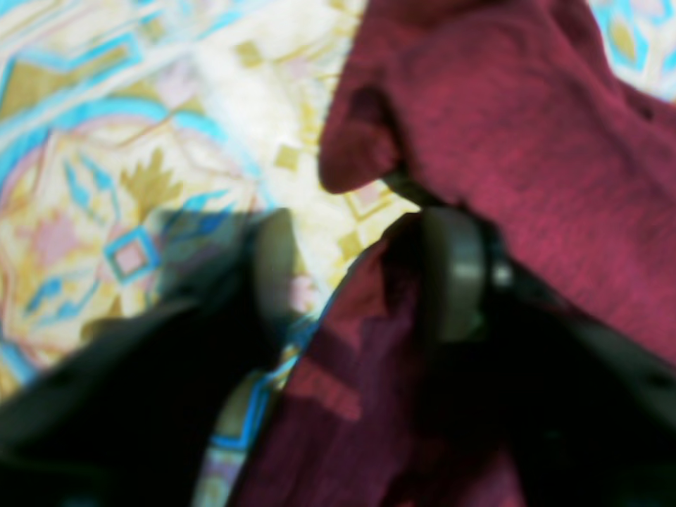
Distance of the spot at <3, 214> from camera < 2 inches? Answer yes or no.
no
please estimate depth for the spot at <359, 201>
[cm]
10.9 centimeters
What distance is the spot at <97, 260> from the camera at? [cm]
10.9 centimeters
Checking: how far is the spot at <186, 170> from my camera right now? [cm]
11.0 centimeters
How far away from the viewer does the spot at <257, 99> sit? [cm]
11.1 centimeters
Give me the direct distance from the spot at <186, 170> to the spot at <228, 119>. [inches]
0.7 inches
